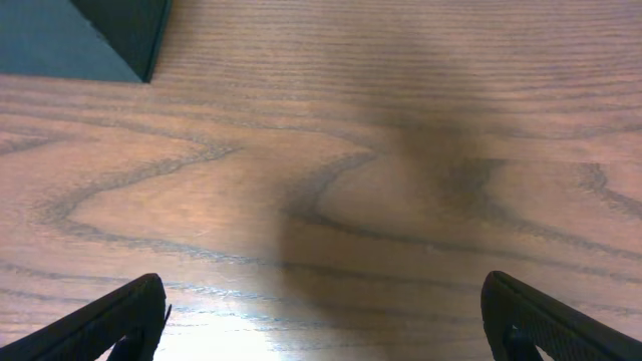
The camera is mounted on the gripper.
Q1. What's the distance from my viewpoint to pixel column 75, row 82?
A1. 20.7 centimetres

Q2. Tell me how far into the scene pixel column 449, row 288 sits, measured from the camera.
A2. 17.3 centimetres

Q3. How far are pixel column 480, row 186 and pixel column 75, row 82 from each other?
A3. 26.0 centimetres

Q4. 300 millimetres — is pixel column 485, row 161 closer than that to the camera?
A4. yes

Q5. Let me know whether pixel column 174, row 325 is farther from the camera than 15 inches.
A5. no

